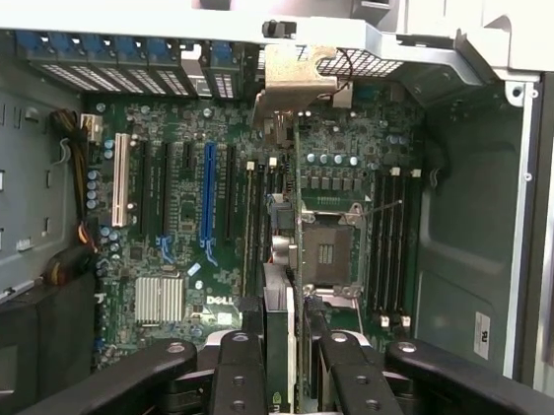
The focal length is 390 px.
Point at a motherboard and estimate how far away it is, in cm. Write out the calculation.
Position in the image: (194, 206)
Edges: (98, 232), (413, 220)
Span in pixels = sqrt((413 - 98)^2 + (232 - 220)^2) = 315 px
True span: about 30.2 cm
Distance from the camera = focal length * true span / span in pixels = 390 * 30.2 / 315 = 37.4 cm
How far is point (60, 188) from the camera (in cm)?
32.9
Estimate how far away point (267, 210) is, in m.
0.37
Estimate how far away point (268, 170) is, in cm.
36.6
